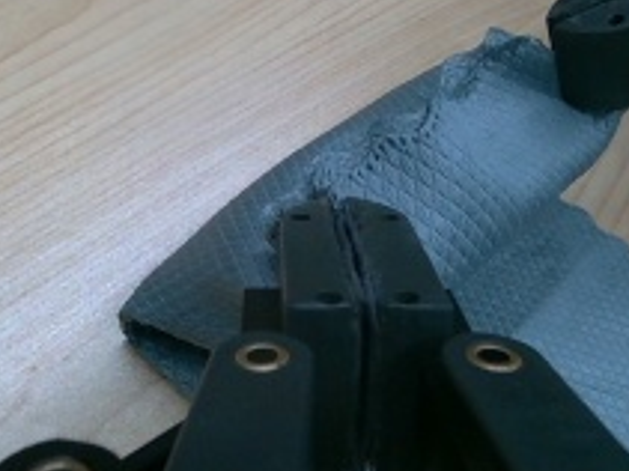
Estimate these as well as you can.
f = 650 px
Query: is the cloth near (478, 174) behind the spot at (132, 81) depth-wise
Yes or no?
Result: No.
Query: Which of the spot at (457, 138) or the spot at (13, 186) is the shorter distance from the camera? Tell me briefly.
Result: The spot at (457, 138) is closer to the camera.
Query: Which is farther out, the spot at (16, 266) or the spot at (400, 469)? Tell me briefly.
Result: The spot at (16, 266), it's more distant.
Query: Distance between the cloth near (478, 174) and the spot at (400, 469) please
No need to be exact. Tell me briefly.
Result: Looks like 6 centimeters.
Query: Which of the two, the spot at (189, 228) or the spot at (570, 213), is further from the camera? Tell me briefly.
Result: I think the spot at (570, 213).
